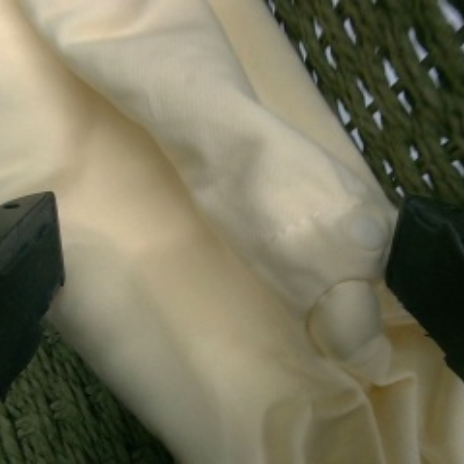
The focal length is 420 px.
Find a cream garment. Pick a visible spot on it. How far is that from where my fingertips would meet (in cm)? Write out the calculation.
Where the fingertips would meet: pixel (234, 239), depth ≈ 11.2 cm
Cream garment: pixel (153, 115), depth ≈ 10.0 cm
Forward = object depth - fingertip depth = 10.0 - 11.2 = -1.2 cm
Right of the fingertips ≈ -2.0 cm
Down from the fingertips ≈ -3.0 cm
Distance = √(forward² + right² + down²) = √((-1.2)² + (-2.0)² + (-3.0)²) = 3.8 cm
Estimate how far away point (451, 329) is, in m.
0.078
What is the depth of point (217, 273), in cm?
11.6
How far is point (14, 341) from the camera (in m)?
0.078
